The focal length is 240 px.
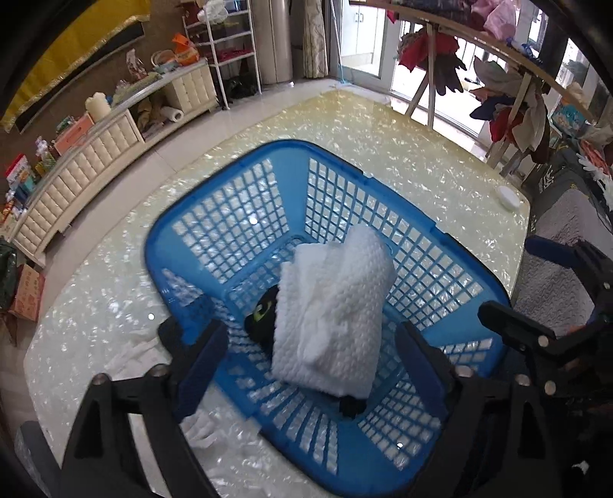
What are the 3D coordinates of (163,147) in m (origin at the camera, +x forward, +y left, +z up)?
(1.139, 0.907, 0.679)

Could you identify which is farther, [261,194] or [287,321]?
[261,194]

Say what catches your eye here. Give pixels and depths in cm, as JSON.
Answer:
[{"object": "blue basket", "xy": [214, 226], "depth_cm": 20.4}, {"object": "counter", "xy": [402, 161], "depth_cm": 37.9}]

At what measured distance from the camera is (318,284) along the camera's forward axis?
17.2cm

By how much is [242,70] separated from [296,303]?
192.0 cm

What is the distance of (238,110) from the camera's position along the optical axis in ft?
4.26

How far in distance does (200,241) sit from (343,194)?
0.447 feet

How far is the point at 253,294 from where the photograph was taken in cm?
26.6

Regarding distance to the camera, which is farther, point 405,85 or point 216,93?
point 405,85

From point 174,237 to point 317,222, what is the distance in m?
0.15

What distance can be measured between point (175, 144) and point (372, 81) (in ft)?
5.01

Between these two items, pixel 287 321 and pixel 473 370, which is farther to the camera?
pixel 287 321

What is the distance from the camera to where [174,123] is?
1143 millimetres

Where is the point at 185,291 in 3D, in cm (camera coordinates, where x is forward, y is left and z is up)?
(16.2, 9.6, -2.6)

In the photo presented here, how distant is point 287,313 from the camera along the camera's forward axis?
17.0cm

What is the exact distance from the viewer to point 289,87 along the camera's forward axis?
4.806 feet

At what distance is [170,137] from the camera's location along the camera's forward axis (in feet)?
3.90

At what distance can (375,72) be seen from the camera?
4.593 ft
